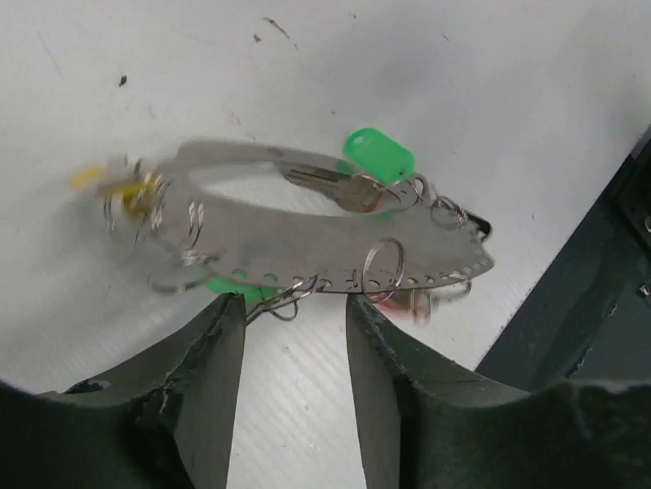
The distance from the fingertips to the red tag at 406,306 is 126 millimetres.
